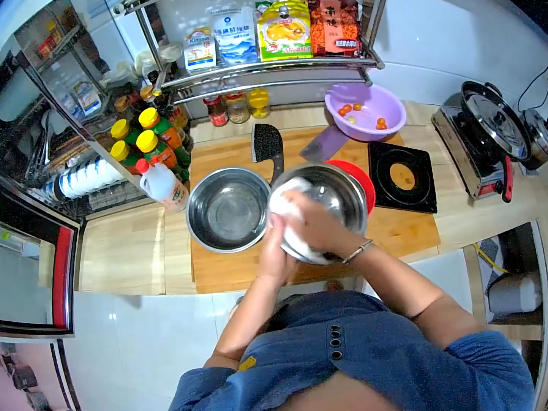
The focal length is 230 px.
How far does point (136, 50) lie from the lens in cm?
46.1

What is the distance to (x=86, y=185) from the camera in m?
0.56

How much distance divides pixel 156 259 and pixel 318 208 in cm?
52.0

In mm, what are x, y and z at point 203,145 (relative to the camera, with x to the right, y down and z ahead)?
(-232, -199, 728)

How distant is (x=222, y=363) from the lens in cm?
29.5

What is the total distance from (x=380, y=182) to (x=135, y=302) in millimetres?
1719

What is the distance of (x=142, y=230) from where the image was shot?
65.1 cm

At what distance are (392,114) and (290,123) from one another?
0.37 metres

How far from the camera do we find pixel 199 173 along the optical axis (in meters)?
0.70

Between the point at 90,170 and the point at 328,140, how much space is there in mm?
768

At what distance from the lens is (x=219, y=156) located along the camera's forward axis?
0.72 m

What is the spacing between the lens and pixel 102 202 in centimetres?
69.3

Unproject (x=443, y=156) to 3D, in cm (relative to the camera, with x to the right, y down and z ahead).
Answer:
(63.8, -19.5, 69.8)

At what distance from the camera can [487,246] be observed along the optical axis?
3.735 ft

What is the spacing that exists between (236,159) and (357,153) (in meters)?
0.39

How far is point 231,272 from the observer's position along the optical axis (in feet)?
1.95

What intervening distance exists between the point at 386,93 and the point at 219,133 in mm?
604

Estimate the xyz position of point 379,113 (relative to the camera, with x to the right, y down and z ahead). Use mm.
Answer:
(368, -332, 722)
